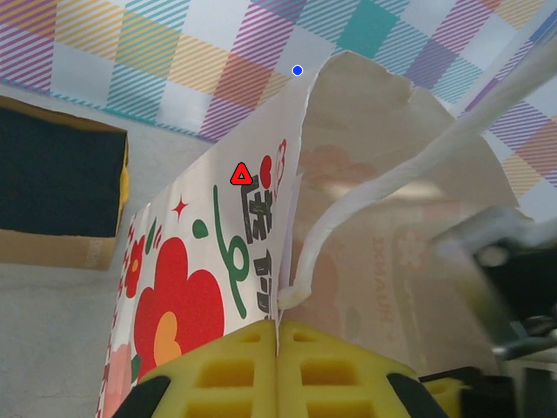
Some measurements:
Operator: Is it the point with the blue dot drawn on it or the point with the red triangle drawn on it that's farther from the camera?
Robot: The point with the blue dot drawn on it is the more distant one.
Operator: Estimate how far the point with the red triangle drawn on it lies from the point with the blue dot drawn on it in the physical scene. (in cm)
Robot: Looks like 58.3 centimetres.
